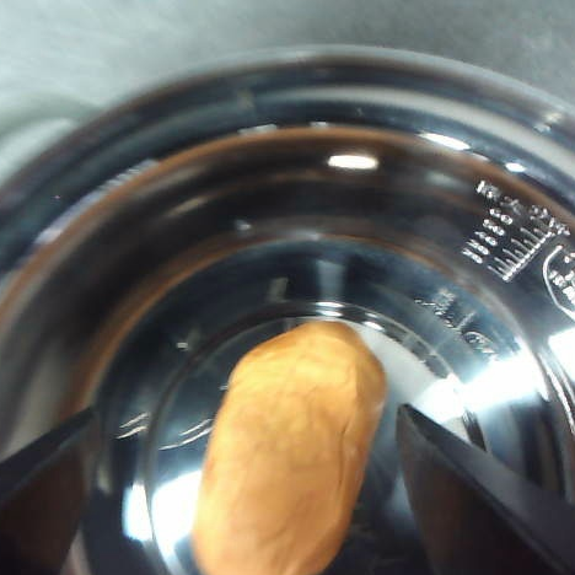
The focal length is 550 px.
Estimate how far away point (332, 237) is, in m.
0.209
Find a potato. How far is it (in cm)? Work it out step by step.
Location: (293, 447)
Edges: (210, 435), (363, 479)
Size in the image = sqrt((363 - 210)^2 + (479 - 435)^2) = 159 px
Actual size ≈ 4.6 cm
Distance = focal length * actual size / size in the image = 550 * 4.6 / 159 = 15.9 cm
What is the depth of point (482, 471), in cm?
9.5
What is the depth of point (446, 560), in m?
0.102
